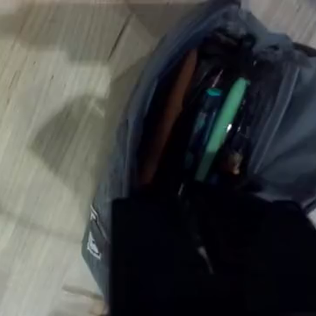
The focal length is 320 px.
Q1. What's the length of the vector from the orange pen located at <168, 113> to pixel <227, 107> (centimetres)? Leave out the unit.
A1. 4.0

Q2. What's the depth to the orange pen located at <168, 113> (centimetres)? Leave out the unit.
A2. 22.4

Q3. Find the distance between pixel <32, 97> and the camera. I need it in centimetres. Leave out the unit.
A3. 23.8

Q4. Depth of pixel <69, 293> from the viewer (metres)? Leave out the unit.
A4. 0.283

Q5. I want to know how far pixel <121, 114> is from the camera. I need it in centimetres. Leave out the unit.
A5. 25.3

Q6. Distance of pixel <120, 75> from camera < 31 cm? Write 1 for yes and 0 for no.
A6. 1

